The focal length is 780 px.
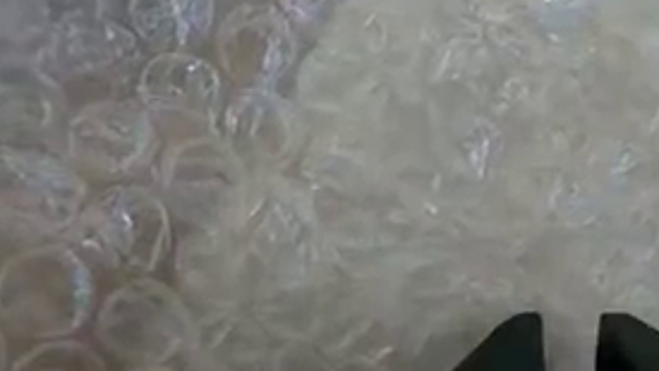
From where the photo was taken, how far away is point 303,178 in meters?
0.11

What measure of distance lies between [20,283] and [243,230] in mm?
26

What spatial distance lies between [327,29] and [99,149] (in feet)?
0.11

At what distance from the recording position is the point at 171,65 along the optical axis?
0.11m

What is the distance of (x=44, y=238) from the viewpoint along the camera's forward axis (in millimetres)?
102

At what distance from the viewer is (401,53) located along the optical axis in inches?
4.57

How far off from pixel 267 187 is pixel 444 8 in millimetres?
39

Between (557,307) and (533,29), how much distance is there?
45 millimetres

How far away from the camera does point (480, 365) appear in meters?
0.08

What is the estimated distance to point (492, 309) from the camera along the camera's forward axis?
0.12 m

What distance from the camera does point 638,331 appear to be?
0.09 meters

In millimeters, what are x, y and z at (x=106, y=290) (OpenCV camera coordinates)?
(-27, 13, 103)

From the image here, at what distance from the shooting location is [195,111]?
10.8cm

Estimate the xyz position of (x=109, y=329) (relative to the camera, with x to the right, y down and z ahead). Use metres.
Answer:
(-0.026, 0.018, 0.103)

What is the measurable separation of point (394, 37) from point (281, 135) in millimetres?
22

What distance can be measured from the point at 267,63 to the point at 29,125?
0.097 feet

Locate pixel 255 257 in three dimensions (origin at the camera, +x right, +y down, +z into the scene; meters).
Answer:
(-0.009, 0.010, 0.108)

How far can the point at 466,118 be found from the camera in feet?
0.39
